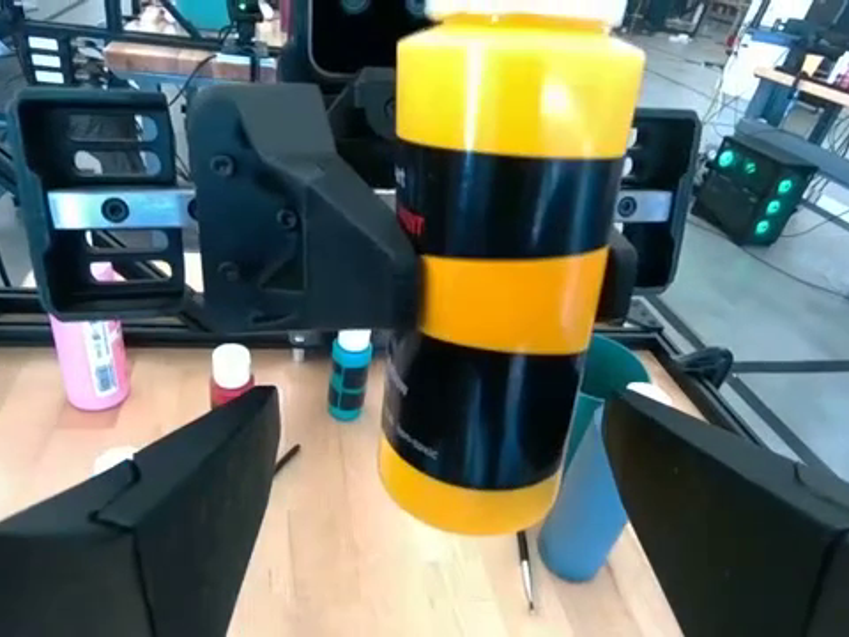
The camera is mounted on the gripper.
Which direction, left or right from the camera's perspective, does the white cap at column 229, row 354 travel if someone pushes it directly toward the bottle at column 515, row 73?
right
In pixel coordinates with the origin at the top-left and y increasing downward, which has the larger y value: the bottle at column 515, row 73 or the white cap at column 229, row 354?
the white cap
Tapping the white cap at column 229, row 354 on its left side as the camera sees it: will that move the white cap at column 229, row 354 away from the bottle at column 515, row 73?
no
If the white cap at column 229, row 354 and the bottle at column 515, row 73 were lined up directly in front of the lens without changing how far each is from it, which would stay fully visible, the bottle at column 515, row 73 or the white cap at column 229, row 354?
the bottle
